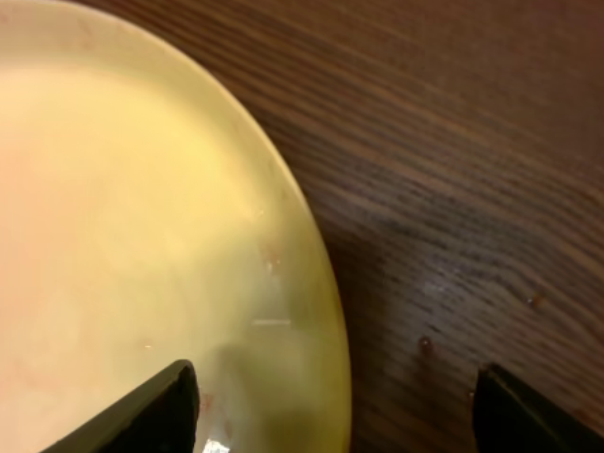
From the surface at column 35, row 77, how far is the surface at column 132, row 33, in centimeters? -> 3.5
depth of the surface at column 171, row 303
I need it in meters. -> 0.133
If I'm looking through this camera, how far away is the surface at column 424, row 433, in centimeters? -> 12.7
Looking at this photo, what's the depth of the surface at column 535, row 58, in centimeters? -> 14.4
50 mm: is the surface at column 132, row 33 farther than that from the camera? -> Yes.
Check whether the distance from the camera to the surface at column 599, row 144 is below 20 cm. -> Yes.
